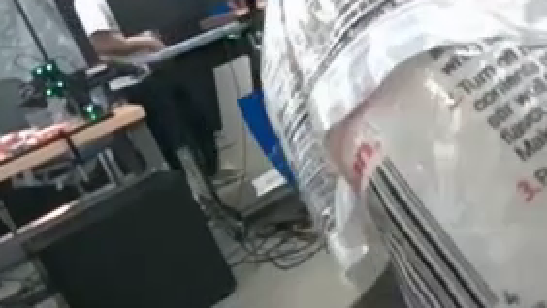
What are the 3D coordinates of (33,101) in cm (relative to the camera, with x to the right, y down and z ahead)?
(-107.9, -23.8, 317.4)

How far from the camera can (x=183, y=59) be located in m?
3.23

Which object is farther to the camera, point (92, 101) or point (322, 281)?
point (92, 101)

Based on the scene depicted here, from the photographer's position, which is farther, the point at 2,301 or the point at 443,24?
the point at 2,301

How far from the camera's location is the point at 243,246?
3.20m

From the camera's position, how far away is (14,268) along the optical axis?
3.00 meters

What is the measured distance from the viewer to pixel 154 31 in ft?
10.41

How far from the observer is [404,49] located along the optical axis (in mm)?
83

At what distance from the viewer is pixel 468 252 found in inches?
2.92

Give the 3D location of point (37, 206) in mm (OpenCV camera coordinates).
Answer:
(-1260, 292, 3741)

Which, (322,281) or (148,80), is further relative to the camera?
(148,80)

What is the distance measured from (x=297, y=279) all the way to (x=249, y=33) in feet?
4.42

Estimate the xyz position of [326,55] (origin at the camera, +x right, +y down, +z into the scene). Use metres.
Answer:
(0.008, -0.015, 0.094)

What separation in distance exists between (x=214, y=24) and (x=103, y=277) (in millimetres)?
1387

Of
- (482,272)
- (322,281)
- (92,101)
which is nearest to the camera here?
(482,272)

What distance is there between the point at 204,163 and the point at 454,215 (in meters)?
3.43

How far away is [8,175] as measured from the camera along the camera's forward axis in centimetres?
275.6

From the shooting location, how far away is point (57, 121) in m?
3.11

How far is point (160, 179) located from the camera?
263.4cm

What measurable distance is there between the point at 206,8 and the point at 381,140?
3234 mm

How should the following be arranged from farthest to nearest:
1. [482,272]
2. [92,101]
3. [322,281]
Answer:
[92,101], [322,281], [482,272]

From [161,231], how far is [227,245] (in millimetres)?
710

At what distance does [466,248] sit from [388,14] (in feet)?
0.11
